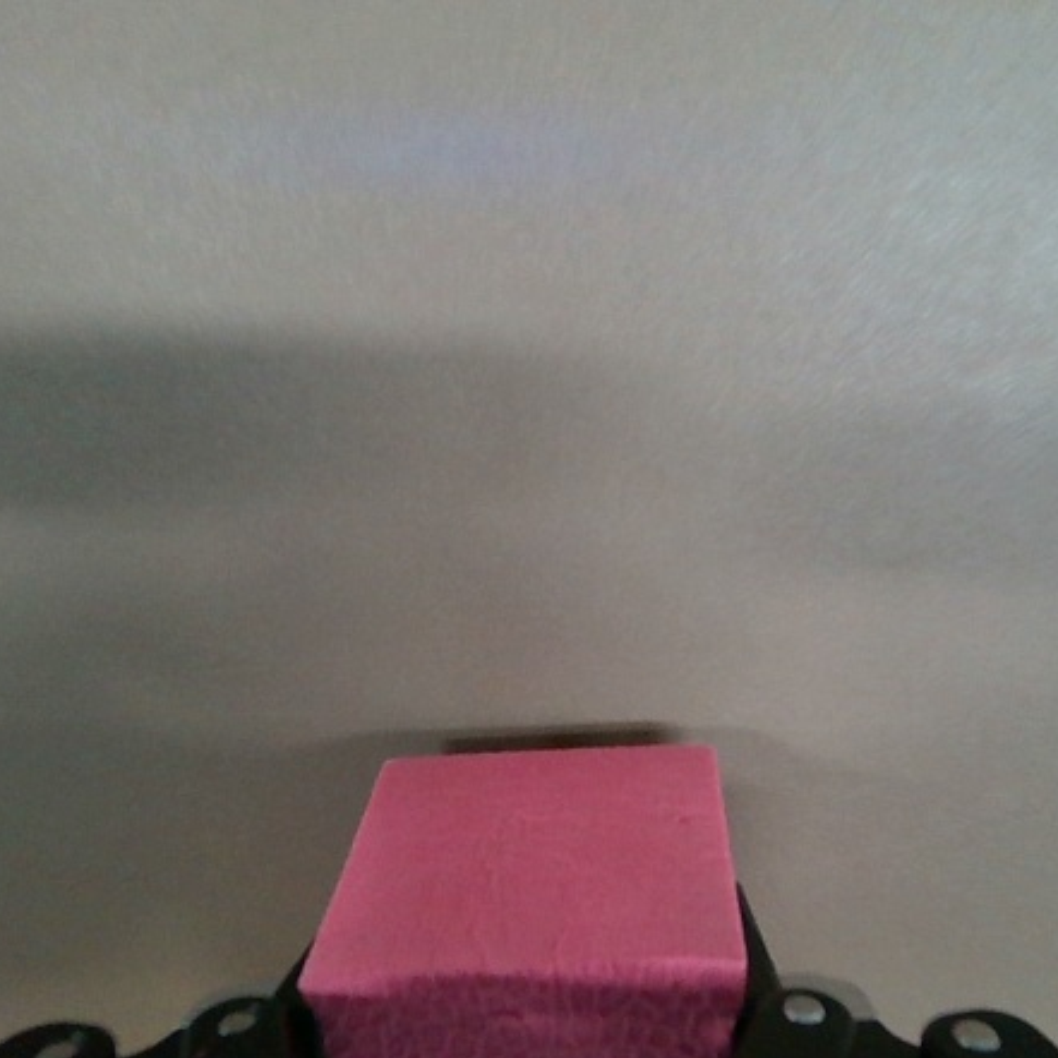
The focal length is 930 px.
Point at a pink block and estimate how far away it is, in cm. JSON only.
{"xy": [524, 977], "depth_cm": 11.1}
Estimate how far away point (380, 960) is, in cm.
11.5
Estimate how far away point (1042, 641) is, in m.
0.176
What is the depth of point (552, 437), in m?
0.169
